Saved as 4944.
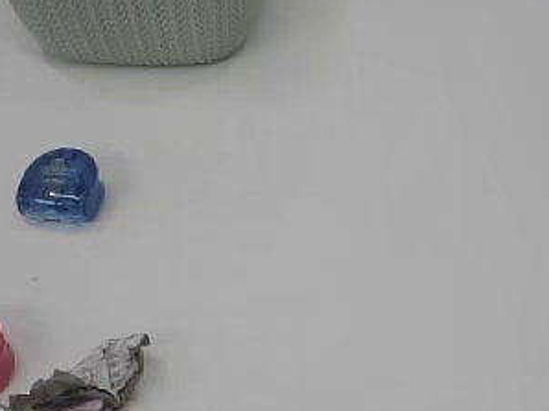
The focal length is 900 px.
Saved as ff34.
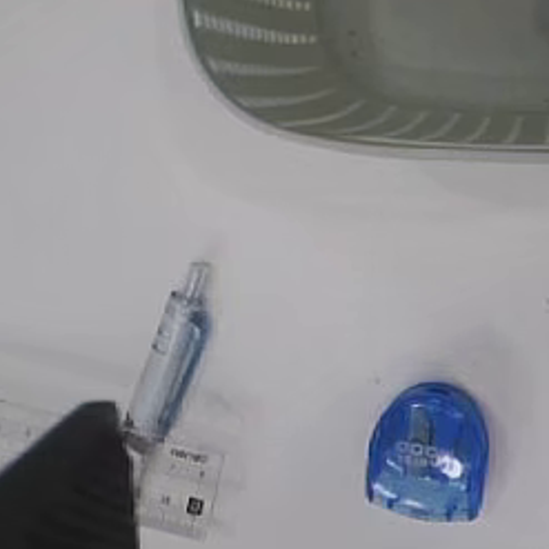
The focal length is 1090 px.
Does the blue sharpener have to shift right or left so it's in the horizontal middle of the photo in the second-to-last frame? Right.
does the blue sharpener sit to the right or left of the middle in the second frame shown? Right.
